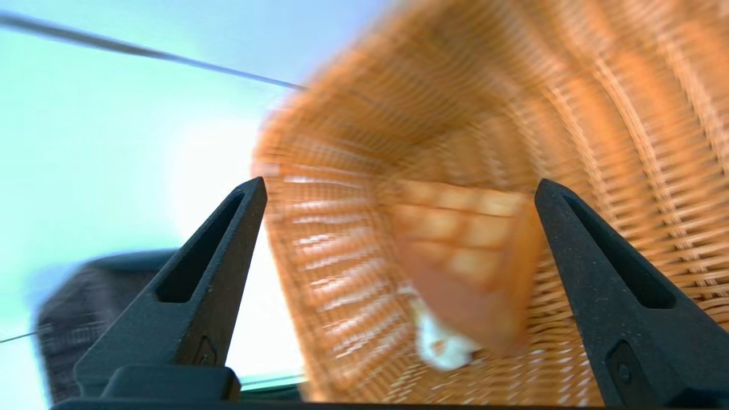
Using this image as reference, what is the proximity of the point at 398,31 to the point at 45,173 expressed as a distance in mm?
250

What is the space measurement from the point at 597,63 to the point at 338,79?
13.3 centimetres

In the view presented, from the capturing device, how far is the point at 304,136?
0.705 feet

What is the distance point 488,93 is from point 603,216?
0.293 ft

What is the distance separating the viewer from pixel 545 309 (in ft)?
0.67

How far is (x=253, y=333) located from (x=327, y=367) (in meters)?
0.21

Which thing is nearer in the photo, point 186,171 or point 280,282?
point 280,282

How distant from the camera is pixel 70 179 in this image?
0.25m

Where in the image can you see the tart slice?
(466,256)

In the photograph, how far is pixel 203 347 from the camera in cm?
7.7

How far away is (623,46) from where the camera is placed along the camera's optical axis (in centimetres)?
18.0

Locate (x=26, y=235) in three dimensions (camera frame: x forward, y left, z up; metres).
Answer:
(0.312, 0.291, -0.024)

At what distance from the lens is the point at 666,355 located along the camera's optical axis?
6.3 cm

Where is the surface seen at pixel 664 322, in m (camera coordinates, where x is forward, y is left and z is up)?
(0.069, -0.056, -0.022)

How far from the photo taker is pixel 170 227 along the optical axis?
13.46 inches

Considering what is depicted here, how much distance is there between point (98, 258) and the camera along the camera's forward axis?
0.37m

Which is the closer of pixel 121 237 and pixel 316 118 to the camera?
pixel 316 118

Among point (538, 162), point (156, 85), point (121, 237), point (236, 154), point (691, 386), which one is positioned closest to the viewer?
point (691, 386)
